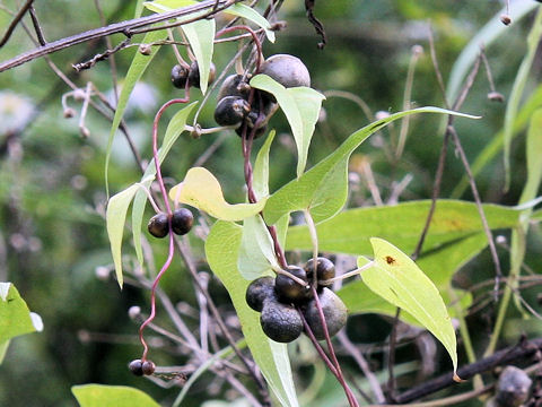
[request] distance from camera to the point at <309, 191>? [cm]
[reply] It's roughly 27.9 cm from the lens.
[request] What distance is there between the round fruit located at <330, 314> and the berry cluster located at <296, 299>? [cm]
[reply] Just about 0.9 cm.
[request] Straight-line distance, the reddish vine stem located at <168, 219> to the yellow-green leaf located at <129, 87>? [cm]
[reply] Somewhere around 4.2 cm.
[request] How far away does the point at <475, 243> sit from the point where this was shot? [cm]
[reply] The depth is 42.4 cm.
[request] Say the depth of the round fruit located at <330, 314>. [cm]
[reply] 27.7 cm from the camera.
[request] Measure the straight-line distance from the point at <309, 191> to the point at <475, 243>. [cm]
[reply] ~15.8 cm
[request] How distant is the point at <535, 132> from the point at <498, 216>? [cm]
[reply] I'd say 3.4 cm.
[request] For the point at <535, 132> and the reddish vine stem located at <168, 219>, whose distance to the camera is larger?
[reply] Farther: the point at <535, 132>
